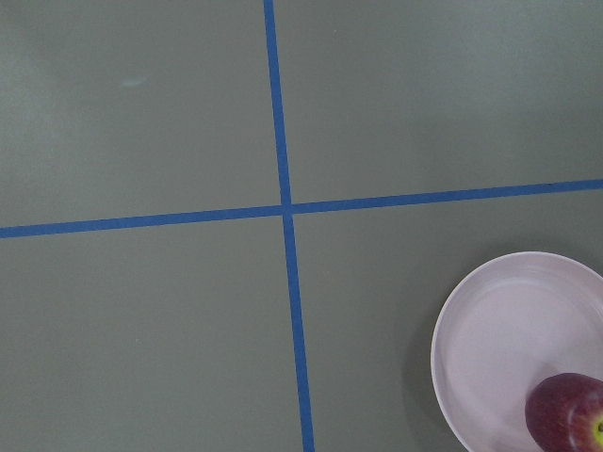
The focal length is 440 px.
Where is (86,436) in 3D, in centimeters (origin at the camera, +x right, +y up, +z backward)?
(-19.2, -18.7, -38.9)

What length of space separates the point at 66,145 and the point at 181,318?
0.208 metres

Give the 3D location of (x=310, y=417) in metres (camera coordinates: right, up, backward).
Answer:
(0.008, -0.174, -0.400)

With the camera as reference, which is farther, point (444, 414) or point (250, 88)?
point (250, 88)

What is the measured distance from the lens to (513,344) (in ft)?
1.359

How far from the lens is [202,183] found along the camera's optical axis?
0.432m

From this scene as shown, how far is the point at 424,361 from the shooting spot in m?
0.412

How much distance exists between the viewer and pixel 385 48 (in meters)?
0.465

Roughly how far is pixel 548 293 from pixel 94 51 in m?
0.517

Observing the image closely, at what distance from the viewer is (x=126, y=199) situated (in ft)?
1.400

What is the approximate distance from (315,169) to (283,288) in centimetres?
12.2

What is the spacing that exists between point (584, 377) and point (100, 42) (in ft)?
1.831

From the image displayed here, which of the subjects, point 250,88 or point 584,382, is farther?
point 250,88

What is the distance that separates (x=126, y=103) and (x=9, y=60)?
0.131 metres

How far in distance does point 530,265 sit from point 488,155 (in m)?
0.117

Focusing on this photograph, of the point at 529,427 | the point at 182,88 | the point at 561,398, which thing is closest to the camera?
the point at 561,398

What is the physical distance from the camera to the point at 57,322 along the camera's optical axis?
0.405 metres

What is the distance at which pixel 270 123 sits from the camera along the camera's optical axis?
1.461ft

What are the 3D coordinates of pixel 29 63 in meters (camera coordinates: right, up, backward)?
(-0.279, 0.169, -0.447)

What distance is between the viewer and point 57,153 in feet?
1.417

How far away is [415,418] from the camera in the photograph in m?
0.403

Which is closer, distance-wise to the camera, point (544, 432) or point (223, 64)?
point (544, 432)

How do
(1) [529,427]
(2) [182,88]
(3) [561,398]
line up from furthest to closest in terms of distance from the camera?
(2) [182,88] → (1) [529,427] → (3) [561,398]
